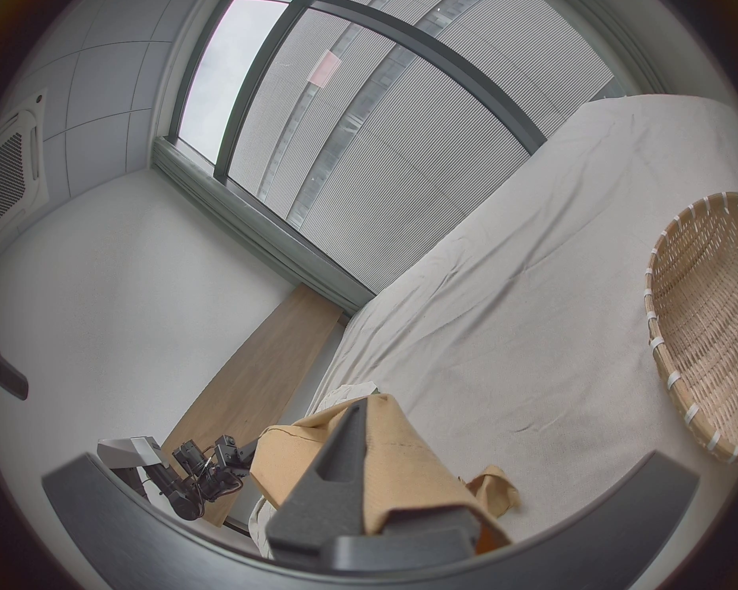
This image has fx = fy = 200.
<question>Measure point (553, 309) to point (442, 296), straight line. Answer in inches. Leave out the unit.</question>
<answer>14.5</answer>
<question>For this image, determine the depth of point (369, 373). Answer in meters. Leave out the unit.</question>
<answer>0.700</answer>
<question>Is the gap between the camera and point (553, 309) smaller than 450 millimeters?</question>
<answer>Yes</answer>
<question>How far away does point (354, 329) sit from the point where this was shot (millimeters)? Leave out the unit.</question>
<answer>1301</answer>
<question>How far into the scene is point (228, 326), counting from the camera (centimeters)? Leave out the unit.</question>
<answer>107.2</answer>
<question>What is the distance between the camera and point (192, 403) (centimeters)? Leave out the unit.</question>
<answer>70.3</answer>
